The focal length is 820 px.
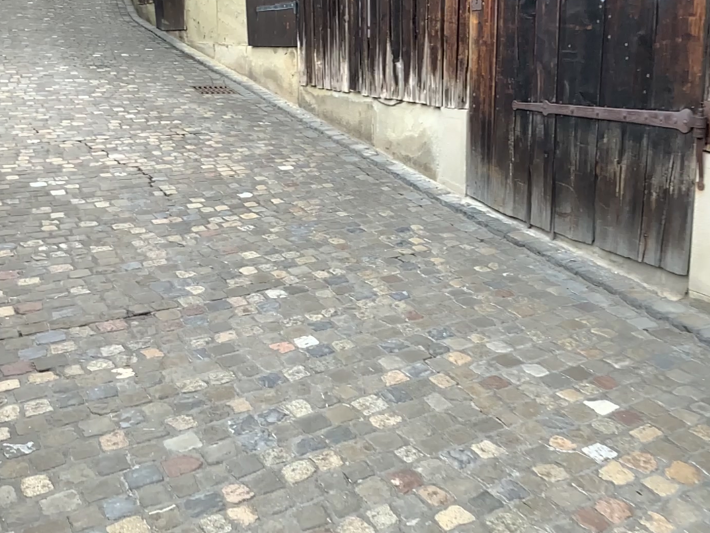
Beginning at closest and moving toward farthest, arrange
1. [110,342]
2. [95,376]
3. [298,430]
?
[298,430]
[95,376]
[110,342]

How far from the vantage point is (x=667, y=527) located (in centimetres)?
216

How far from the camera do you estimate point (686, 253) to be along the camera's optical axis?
11.3 ft

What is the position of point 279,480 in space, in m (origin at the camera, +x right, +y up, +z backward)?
(-0.21, -0.60, -2.35)

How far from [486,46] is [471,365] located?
89.3 inches

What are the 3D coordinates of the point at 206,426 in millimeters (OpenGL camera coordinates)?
(-463, -499, -2603)

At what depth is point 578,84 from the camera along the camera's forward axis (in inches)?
154

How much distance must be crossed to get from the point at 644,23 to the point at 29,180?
12.0 feet

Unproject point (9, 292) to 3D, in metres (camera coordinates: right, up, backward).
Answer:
(-1.46, -0.11, -3.54)

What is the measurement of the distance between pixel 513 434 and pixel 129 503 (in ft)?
3.80

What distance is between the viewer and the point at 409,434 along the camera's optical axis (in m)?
2.58

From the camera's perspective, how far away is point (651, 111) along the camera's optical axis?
3.48 m

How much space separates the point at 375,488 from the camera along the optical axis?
232cm

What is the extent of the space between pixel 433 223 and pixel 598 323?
58.5 inches

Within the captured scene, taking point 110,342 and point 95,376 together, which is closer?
point 95,376

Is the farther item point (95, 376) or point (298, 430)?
point (95, 376)

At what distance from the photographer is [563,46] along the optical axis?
3982 millimetres

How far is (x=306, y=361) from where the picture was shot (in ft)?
9.92

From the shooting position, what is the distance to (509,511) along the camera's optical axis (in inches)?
87.8

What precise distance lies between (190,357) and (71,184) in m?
2.45

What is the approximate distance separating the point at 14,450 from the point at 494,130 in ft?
10.2

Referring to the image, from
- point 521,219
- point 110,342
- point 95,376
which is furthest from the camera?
point 521,219
